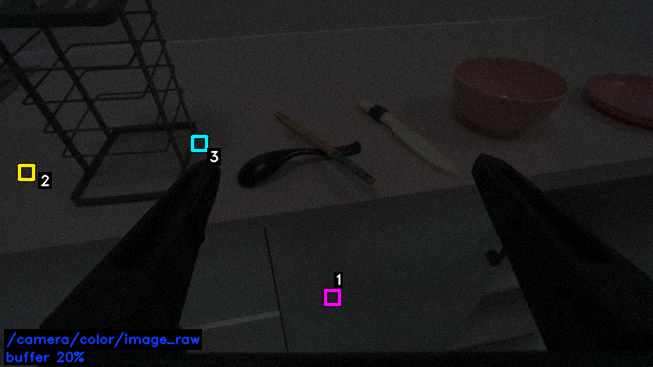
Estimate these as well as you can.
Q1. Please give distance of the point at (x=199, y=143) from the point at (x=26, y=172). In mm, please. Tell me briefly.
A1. Roughly 211 millimeters.

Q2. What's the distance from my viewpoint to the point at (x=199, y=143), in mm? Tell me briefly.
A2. Roughly 456 millimeters.

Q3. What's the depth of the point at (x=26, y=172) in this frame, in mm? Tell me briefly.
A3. Approximately 414 millimeters.

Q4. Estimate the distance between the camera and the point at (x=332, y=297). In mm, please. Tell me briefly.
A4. 523 millimeters or so.

